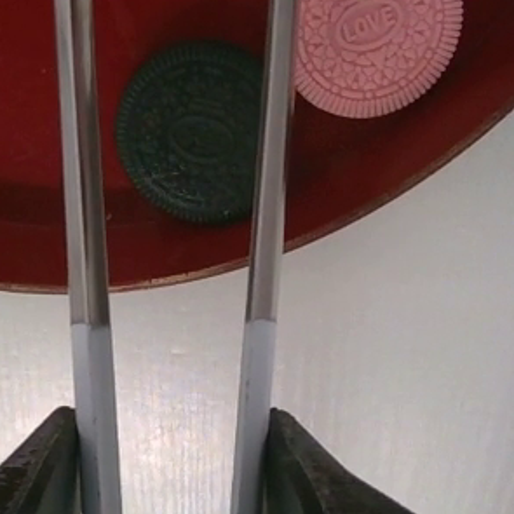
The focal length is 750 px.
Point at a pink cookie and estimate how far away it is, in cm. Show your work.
Location: (380, 16)
Endpoints: (297, 15), (463, 22)
Apparent size = sqrt((463 - 297)^2 + (22 - 15)^2) = 166 px
True size: about 3.9 cm
Distance = focal length * true size / apparent size = 750 * 3.9 / 166 = 17.6 cm
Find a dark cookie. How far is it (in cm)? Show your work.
Location: (187, 128)
Endpoints: (179, 220), (194, 38)
Apparent size = sqrt((194 - 179)^2 + (220 - 38)^2) = 183 px
True size: about 4.6 cm
Distance = focal length * true size / apparent size = 750 * 4.6 / 183 = 18.9 cm
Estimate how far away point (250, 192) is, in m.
0.195
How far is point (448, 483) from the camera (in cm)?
24.9
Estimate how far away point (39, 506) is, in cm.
9.5
